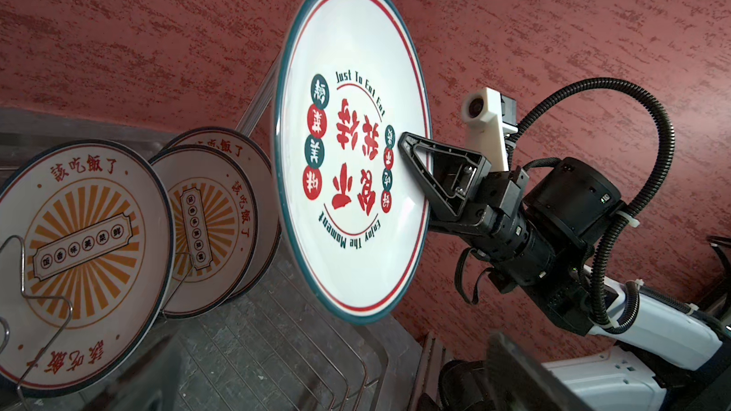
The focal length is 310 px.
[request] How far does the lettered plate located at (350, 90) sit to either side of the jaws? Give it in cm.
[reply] The off-center distance of the lettered plate located at (350, 90) from the gripper centerline is 1.4 cm to the right.
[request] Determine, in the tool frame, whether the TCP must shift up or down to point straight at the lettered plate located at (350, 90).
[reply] For pointing at the lettered plate located at (350, 90), the required vertical shift in the gripper frame is up.
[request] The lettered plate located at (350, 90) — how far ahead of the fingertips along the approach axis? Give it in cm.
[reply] Along the tool axis, the lettered plate located at (350, 90) sits beyond the tool tip by 14.4 cm.
